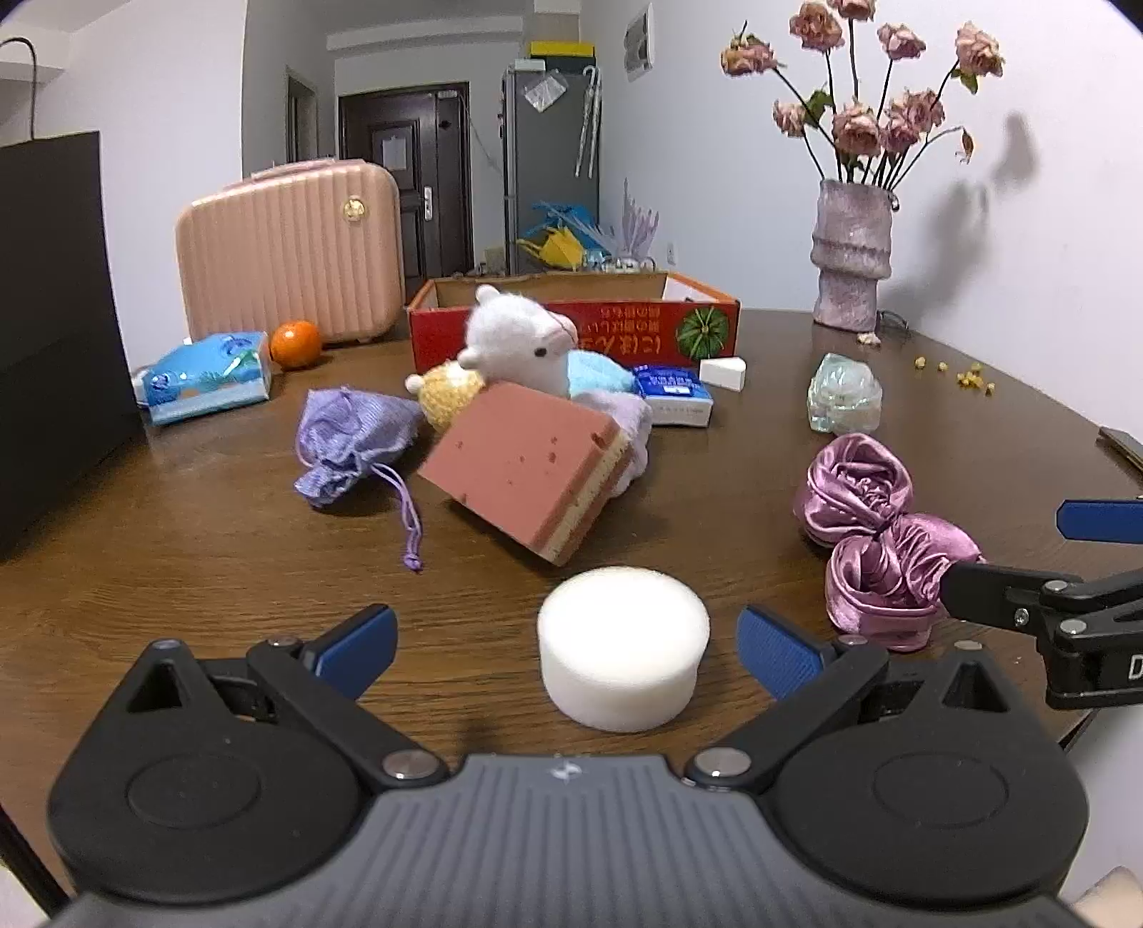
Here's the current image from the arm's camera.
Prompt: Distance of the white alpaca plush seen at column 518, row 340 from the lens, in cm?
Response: Around 28.0 cm.

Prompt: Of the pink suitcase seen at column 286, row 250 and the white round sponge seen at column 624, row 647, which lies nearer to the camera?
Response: The white round sponge is closer to the camera.

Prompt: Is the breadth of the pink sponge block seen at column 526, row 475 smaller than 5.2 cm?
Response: No.

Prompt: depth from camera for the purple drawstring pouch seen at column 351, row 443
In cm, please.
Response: Close to 30.2 cm.

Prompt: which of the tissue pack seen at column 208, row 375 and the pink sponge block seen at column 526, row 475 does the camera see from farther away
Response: The tissue pack, I'd say.

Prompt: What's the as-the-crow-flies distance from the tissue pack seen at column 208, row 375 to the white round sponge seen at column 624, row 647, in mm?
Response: Estimated: 475 mm.

